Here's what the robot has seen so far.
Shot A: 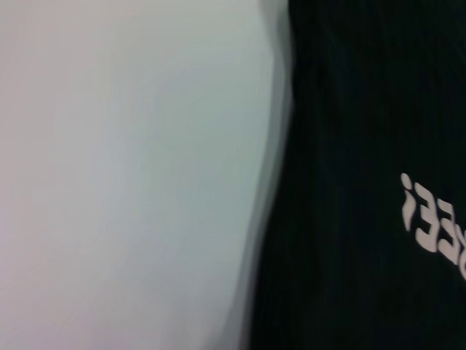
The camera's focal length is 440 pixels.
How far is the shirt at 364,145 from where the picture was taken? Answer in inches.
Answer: 12.3 inches
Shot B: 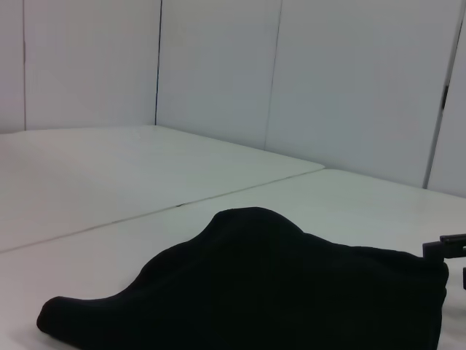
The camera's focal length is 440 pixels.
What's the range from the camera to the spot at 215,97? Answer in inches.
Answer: 46.0 inches
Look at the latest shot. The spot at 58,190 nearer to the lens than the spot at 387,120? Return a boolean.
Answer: True
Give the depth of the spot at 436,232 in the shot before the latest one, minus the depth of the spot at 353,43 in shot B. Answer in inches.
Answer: -22.3 inches
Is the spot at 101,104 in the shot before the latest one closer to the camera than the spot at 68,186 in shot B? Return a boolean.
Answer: True
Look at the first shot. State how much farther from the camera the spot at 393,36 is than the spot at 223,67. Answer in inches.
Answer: 6.0 inches
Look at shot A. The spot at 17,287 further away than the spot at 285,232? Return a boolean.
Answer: False
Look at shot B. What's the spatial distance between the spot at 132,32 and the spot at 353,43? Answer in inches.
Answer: 22.6 inches
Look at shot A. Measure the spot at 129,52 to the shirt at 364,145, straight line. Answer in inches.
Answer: 7.3 inches
